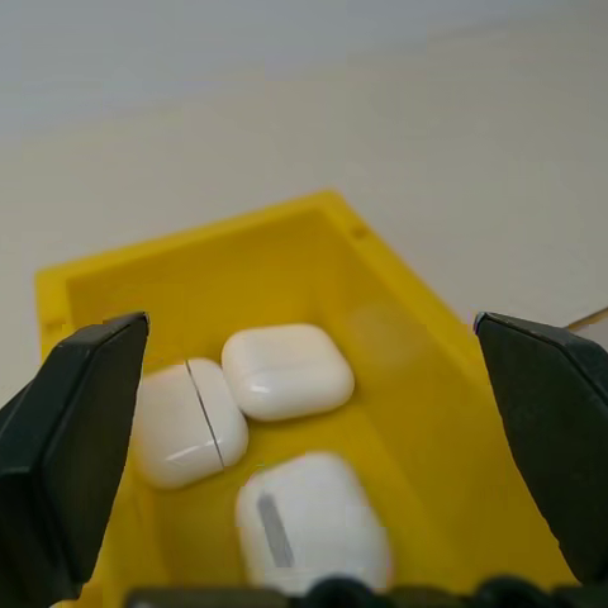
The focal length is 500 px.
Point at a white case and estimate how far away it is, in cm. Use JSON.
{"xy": [312, 522], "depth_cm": 14.9}
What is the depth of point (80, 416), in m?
0.067
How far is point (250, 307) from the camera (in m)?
0.208
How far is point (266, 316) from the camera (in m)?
0.212
